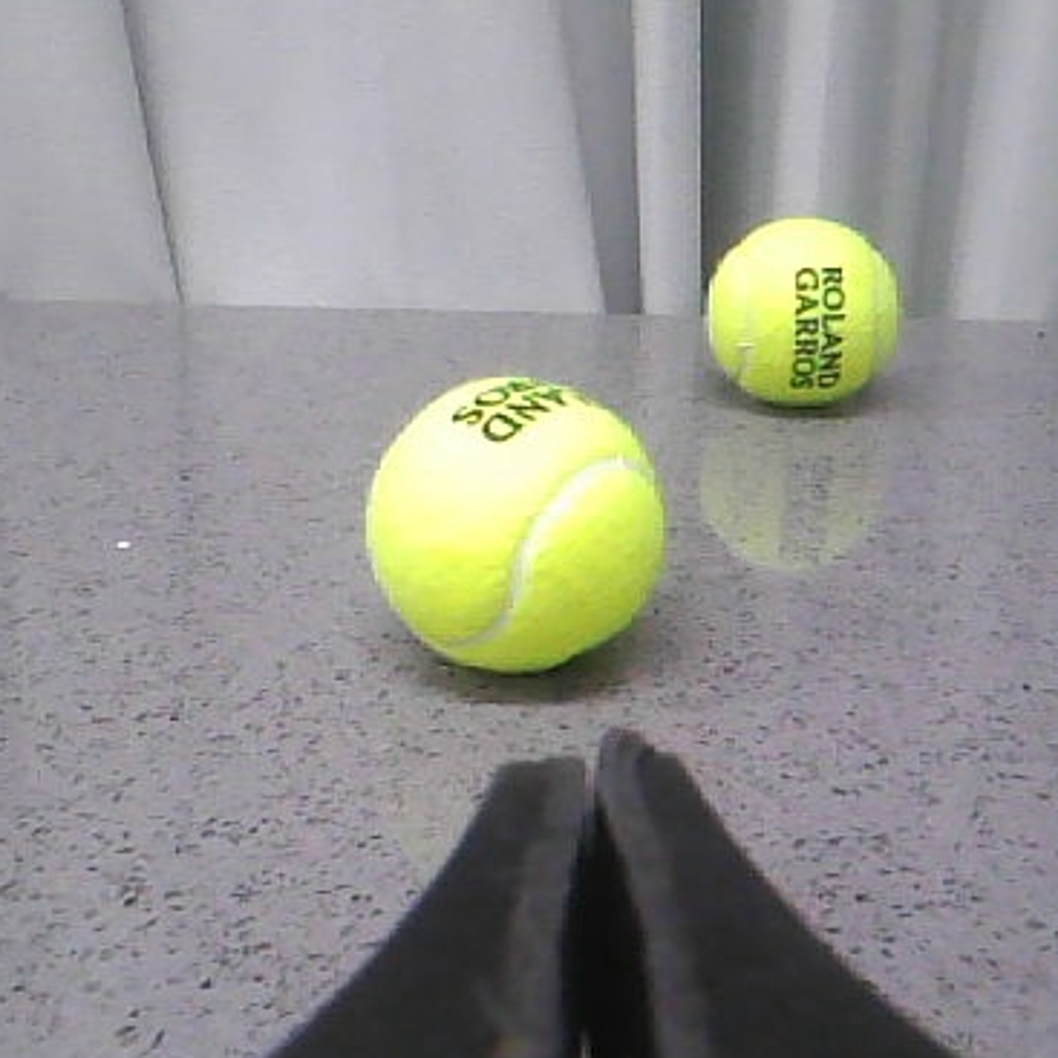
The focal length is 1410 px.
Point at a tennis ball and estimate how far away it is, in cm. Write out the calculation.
Pixel: (517, 520)
Edge pixels: (384, 587), (647, 456)
Size in pixels = √((647 − 384)² + (587 − 456)²) = 294 px
Physical size ≈ 6.5 cm
Depth = focal length × physical size ÷ size in pixels = 1410 × 6.5 ÷ 294 = 31.2 cm
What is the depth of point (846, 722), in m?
0.31
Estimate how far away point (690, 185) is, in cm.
63.0
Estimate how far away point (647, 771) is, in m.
0.11
